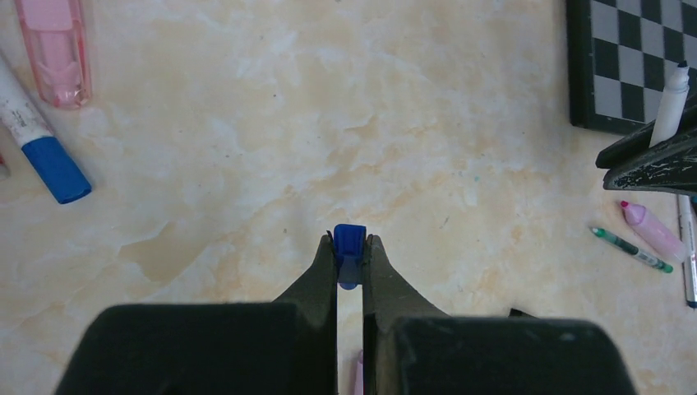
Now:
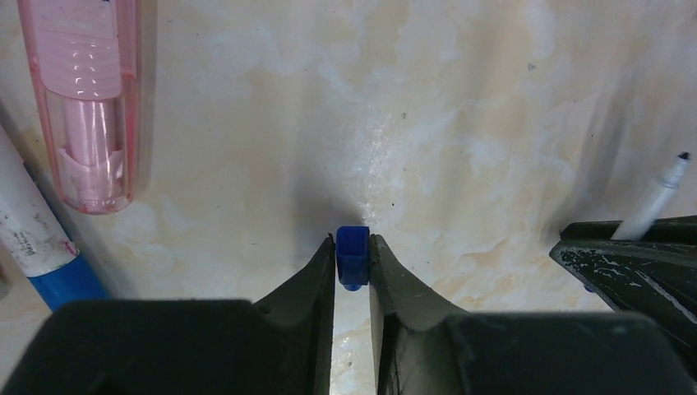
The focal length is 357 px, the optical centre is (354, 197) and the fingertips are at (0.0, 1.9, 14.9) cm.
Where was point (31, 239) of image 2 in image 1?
[23, 116]
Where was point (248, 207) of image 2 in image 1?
[170, 106]
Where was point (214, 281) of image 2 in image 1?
[157, 163]
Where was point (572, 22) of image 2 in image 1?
out of view
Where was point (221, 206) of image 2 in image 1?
[152, 107]
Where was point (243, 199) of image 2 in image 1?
[165, 101]
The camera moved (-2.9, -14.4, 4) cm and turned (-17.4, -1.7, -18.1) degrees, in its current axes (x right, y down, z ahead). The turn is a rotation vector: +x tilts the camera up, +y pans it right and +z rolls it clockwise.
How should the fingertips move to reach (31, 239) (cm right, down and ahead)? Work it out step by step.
In image 1: (23, 116)
Lens distortion: small
Without the rotation = (23, 116) rotated by (17.4, 1.7, 18.1) degrees = (51, -124)
Parallax in y = -124 - 239 = -363 px
Pixels from centre = -124 - 197 = -321 px
Depth = (focal length * move down - pixels from centre * move ahead) / parallax = (357 * (-14.4) - (-321) * 4) / (-363) = (-5140.8 - (-1284)) / (-363) = -3856.8 / (-363) = 10.6 cm
Right of the camera = (x - centre x) * depth / focal length = (31 - 354) * 10.6 / 357 = -9.6 cm
Down from the camera = (y - centre y) * depth / focal length = (239 - 197) * 10.6 / 357 = 1.2 cm
From the fingertips = (right, down, depth) - fingertips = (-9.6, 1.2, 10.6) - (0.0, 1.9, 14.9) = (-9.6, -0.7, -4.3) cm
Would the fingertips close on that exact spot? no
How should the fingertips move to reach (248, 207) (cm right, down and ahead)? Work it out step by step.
In image 1: (170, 106)
Lens distortion: small
Without the rotation = (170, 106) rotated by (17.4, 1.7, 18.1) degrees = (215, -83)
Parallax in y = -83 - 207 = -290 px
Pixels from centre = -83 - 197 = -280 px
Depth = (focal length * move down - pixels from centre * move ahead) / parallax = (357 * (-14.4) - (-280) * 4) / (-290) = (-5140.8 - (-1120)) / (-290) = -4020.8 / (-290) = 13.9 cm
Right of the camera = (x - centre x) * depth / focal length = (248 - 354) * 13.9 / 357 = -4.1 cm
Down from the camera = (y - centre y) * depth / focal length = (207 - 197) * 13.9 / 357 = 0.4 cm
From the fingertips = (right, down, depth) - fingertips = (-4.1, 0.4, 13.9) - (0.0, 1.9, 14.9) = (-4.1, -1.5, -1.0) cm
Would the fingertips close on that exact spot? maybe
